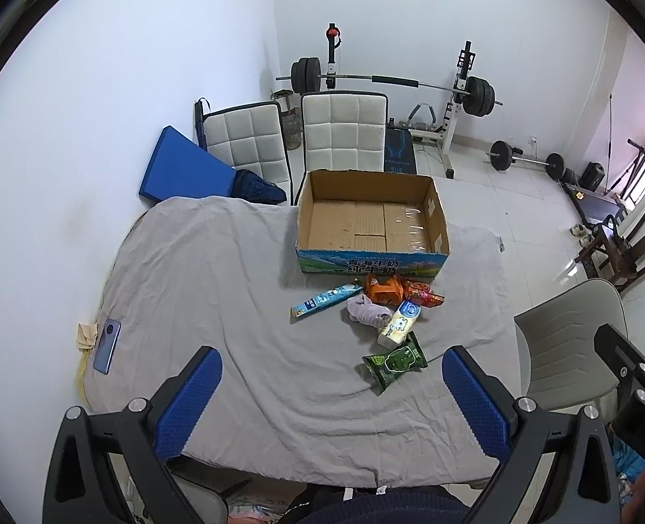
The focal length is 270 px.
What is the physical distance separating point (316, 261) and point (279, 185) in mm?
809

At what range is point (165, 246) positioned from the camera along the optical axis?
684 millimetres

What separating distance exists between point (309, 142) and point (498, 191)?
1.624 metres

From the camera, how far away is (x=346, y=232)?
68.7cm

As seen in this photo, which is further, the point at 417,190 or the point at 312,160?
the point at 312,160

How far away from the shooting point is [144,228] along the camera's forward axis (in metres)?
0.720

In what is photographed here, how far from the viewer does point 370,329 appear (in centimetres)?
55.1

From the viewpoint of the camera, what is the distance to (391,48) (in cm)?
153.4

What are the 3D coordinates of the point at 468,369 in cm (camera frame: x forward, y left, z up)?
(8.9, -5.8, -4.2)

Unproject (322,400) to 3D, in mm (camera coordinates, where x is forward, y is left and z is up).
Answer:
(469, 1, -268)

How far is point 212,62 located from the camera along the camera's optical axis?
95.7cm

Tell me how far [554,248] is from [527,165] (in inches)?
43.82

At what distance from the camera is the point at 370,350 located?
1.722ft

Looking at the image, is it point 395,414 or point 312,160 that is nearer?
point 395,414

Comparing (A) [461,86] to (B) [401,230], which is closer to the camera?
(B) [401,230]

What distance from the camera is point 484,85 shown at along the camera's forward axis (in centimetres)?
131.3

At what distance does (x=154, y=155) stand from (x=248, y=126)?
44.9 centimetres

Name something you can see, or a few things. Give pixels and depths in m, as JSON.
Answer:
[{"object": "orange pack", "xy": [384, 287], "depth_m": 0.558}, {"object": "lilac cloth", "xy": [366, 313], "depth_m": 0.519}, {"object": "white tissue pack", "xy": [399, 324], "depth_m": 0.494}, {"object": "phone", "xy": [107, 339], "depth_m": 0.521}, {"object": "blue tube pack", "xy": [323, 300], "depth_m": 0.570}, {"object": "grey cloth", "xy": [208, 287], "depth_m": 0.617}]
